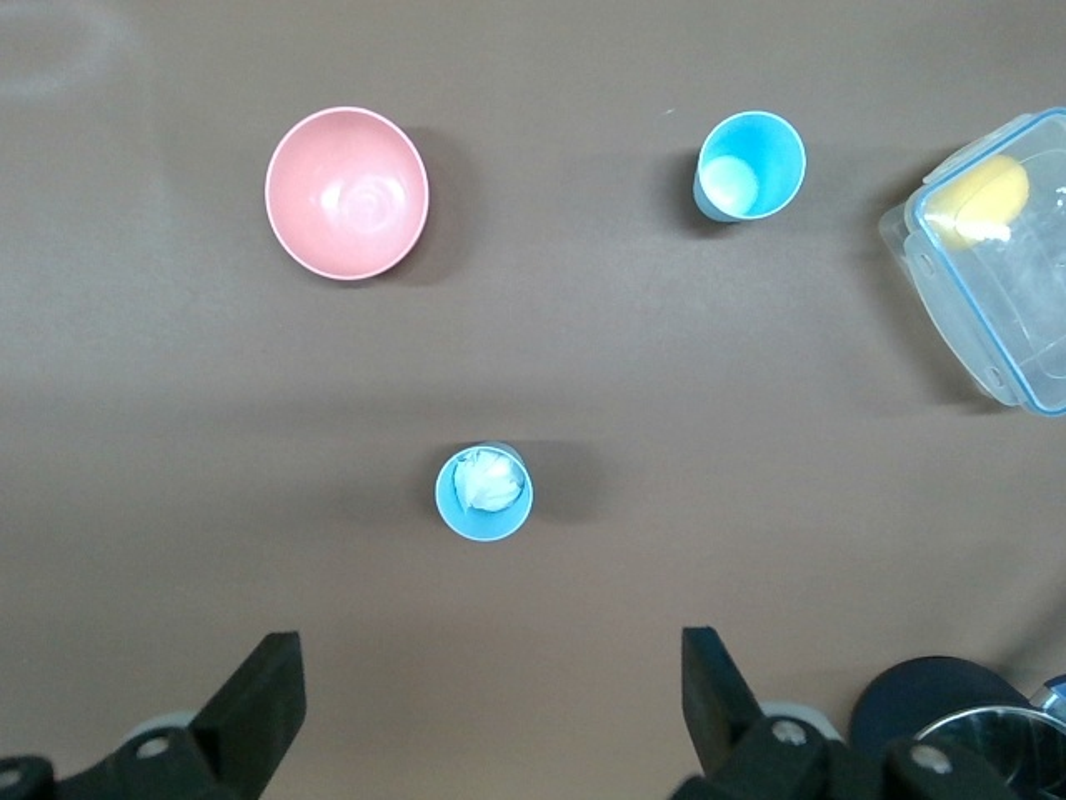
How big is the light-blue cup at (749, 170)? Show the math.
True span ≈ 8.5 cm
Opposite edges: (749, 112), (749, 219)
Span in the image = 219 - 112 = 107 px
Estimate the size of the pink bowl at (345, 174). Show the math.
True span ≈ 13.6 cm
Opposite edges: (346, 107), (346, 279)
Span in the image = 279 - 107 = 172 px
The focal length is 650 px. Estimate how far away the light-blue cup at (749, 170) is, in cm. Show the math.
Distance = focal length × true span / span in the image = 650 × 8.5 / 107 = 51.6 cm
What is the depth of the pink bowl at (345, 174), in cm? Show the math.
Distance = focal length × true span / span in the image = 650 × 13.6 / 172 = 51.4 cm
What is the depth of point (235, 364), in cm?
59.0
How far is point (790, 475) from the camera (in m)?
0.570
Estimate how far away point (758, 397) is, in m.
0.564
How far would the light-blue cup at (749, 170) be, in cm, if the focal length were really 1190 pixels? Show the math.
Distance = focal length × true span / span in the image = 1190 × 8.5 / 107 = 94.5 cm
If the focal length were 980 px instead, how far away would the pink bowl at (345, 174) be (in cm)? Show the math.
Distance = focal length × true span / span in the image = 980 × 13.6 / 172 = 77.5 cm
